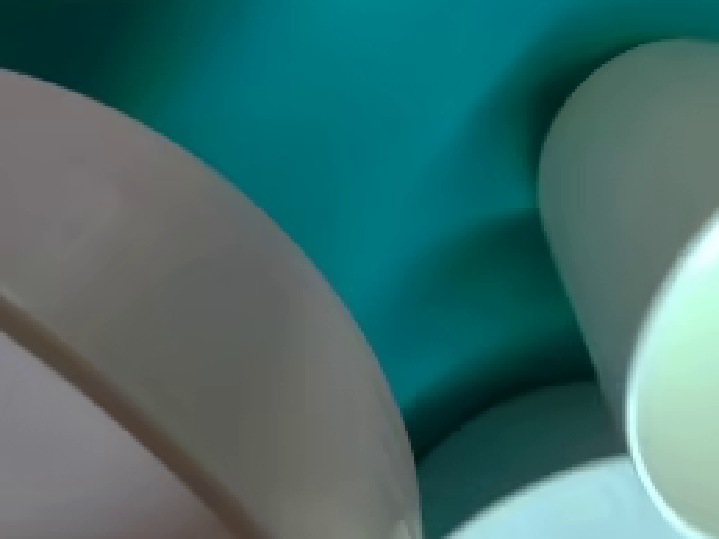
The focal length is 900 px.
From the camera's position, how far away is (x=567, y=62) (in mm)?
186

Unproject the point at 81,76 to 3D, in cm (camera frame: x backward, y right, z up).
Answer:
(-18.1, -5.4, 3.8)

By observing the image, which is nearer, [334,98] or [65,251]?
[65,251]

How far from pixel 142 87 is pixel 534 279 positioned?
0.312ft

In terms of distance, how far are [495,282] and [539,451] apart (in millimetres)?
40

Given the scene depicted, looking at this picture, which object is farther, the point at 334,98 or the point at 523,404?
the point at 523,404

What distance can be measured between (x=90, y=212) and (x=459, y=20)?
0.401 ft

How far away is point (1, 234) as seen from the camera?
0.065 metres

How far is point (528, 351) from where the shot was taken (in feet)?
0.706

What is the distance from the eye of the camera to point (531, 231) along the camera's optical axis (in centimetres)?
20.2

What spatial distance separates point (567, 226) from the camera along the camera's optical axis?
0.169 m

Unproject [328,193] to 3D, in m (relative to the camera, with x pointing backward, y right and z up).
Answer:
(-0.194, -0.006, 0.016)

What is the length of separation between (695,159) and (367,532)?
0.268ft

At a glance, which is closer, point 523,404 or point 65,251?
point 65,251

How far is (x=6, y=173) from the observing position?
7.5 cm

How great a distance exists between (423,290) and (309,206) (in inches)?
1.30

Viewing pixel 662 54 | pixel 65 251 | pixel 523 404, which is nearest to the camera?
pixel 65 251

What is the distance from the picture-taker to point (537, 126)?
0.192 metres

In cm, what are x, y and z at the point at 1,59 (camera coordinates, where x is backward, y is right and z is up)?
(-17.8, -6.9, 4.0)

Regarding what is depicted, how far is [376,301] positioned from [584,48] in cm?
7.2

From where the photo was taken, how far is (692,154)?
130 millimetres

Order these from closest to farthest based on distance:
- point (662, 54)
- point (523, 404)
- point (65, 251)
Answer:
1. point (65, 251)
2. point (662, 54)
3. point (523, 404)

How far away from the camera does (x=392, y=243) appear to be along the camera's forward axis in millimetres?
200
